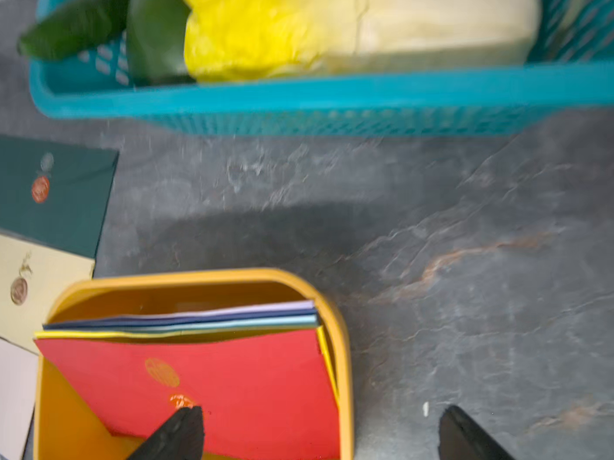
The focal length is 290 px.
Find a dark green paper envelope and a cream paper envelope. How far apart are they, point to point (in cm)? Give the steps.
Dark green paper envelope: at (50, 182), depth ≈ 34.4 cm
Cream paper envelope: at (21, 275), depth ≈ 34.6 cm
Difference in the image plane ≈ 10.8 cm
Depth difference = 34.6 - 34.4 = 0.2 cm
Straight-line distance = sqrt(difference in the image plane^2 + depth difference^2) = sqrt(10.8^2 + 0.2^2) = 10.8 cm
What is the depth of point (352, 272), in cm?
22.4
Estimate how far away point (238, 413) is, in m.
0.20
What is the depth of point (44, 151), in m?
0.35
